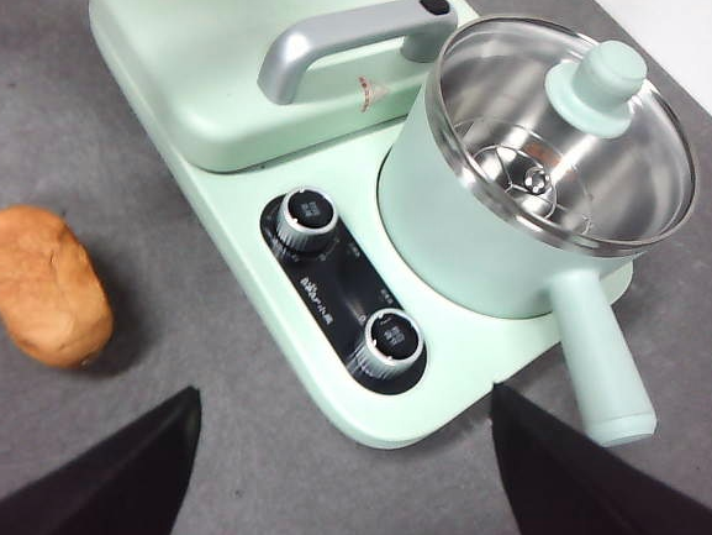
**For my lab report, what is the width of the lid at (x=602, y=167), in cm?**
Something like 15.6 cm.

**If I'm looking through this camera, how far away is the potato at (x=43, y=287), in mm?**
Roughly 282 mm.

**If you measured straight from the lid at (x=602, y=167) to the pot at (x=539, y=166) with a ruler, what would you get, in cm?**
~3.7 cm

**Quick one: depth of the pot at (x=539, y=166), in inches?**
Its depth is about 14.1 in.

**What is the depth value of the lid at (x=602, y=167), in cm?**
Roughly 34.1 cm.

